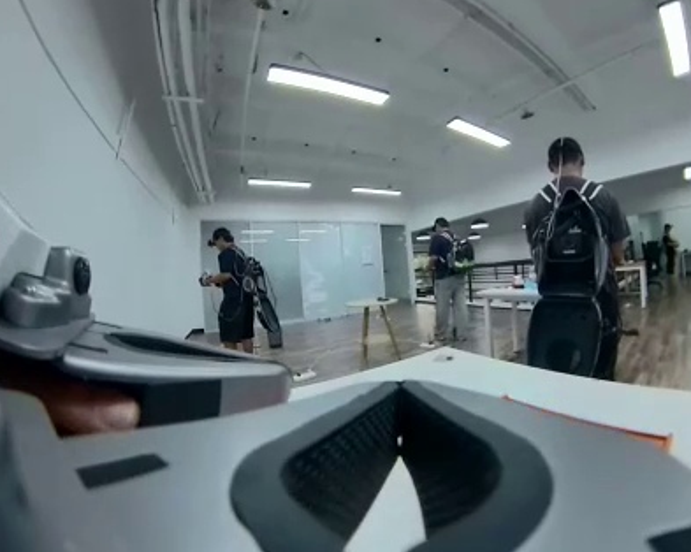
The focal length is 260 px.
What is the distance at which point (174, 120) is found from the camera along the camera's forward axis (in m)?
2.439

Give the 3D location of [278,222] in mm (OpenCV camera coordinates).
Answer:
(-1495, -1158, 5857)

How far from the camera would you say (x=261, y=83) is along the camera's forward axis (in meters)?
3.108

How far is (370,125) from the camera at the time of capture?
421.5cm

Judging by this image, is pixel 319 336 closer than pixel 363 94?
No

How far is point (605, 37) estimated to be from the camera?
1.347 metres

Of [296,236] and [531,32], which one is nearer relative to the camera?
[531,32]

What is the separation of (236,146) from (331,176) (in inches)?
87.40

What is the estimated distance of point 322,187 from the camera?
19.783 ft

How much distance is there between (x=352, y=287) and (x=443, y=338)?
10.111ft

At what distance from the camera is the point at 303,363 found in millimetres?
3245

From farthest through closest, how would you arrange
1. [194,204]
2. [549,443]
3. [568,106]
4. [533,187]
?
[194,204] > [533,187] > [568,106] > [549,443]

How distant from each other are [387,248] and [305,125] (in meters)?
3.334

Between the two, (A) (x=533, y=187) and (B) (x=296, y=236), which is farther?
(B) (x=296, y=236)

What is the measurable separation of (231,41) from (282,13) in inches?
28.80

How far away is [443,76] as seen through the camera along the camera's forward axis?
281.4 centimetres

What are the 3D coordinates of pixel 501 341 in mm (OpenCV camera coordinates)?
(1921, 876, 2932)

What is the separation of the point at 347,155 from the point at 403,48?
3005mm

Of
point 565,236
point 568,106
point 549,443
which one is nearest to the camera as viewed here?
point 549,443

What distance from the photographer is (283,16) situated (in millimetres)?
2025

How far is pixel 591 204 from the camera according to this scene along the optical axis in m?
0.820

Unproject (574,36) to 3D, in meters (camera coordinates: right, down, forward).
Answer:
(2.376, -2.658, 1.526)

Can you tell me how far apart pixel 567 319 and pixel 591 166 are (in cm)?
398.5
